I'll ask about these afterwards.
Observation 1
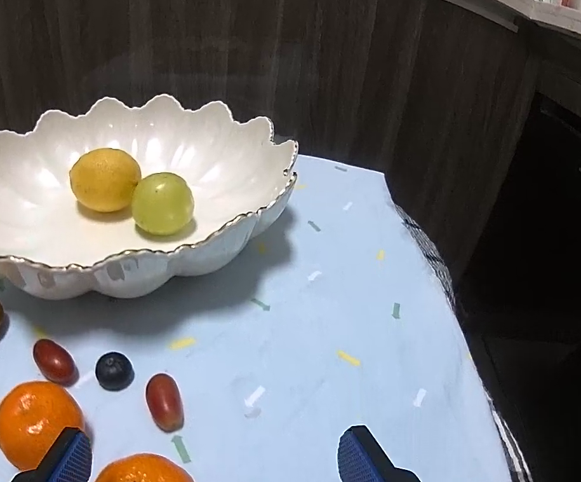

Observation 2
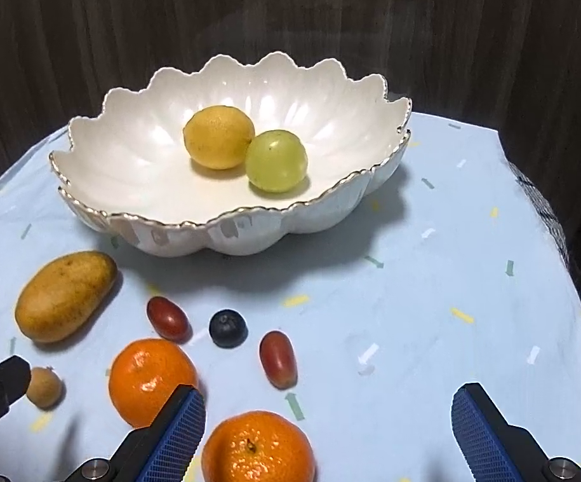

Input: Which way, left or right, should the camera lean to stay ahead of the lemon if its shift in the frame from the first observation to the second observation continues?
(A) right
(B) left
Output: A
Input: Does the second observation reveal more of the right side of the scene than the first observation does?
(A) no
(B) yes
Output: A
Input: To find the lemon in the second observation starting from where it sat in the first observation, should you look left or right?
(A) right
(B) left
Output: A
